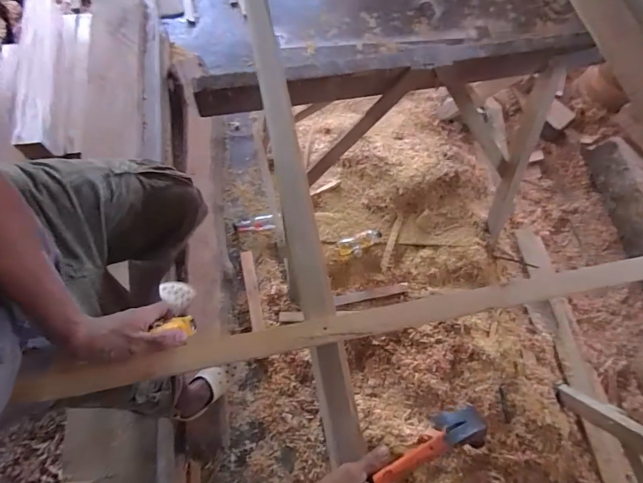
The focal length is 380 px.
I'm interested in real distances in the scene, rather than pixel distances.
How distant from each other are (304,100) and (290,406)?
1045mm

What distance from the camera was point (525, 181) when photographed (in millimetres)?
1732

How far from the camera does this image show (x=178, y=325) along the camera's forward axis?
1.765 feet

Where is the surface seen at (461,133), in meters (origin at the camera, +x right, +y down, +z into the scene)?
(0.650, -0.500, 1.772)

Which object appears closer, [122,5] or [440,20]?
[122,5]

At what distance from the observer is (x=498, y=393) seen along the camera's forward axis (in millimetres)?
1330

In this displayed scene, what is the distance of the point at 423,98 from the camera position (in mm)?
1882

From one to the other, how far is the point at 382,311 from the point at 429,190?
110.5 cm

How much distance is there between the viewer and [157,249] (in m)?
0.808

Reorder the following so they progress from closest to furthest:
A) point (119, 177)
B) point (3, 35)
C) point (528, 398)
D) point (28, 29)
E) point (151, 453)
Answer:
point (119, 177) < point (151, 453) < point (528, 398) < point (28, 29) < point (3, 35)

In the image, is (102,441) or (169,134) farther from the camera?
(169,134)

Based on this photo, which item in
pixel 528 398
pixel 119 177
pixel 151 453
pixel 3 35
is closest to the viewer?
pixel 119 177

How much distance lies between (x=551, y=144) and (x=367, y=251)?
3.489 feet

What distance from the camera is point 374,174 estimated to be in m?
1.591

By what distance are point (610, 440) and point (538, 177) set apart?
1066 mm

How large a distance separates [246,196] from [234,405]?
83.9 cm

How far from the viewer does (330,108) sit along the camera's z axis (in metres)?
1.841

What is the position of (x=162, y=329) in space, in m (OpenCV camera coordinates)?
(-0.217, 0.120, 0.524)

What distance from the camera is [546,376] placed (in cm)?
139.4

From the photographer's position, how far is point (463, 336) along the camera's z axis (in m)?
1.401

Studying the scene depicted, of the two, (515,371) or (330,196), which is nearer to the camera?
(515,371)

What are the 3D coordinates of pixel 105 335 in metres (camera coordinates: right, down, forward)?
(-0.268, 0.116, 0.476)

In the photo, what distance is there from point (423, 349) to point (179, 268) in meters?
0.970
